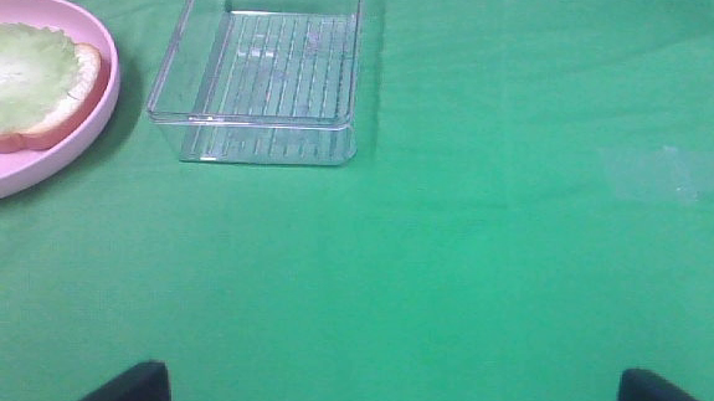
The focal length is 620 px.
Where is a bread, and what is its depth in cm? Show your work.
Position in the image: (67, 114)
Opposite edges: (25, 148), (100, 57)
Apparent span = sqrt((100 - 25)^2 + (148 - 57)^2) = 118 px
Physical span: about 8.5 cm
Depth = focal length * physical span / apparent span = 620 * 8.5 / 118 = 44.7 cm
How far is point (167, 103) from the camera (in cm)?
42.4
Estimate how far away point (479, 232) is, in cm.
39.8
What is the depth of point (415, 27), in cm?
51.7
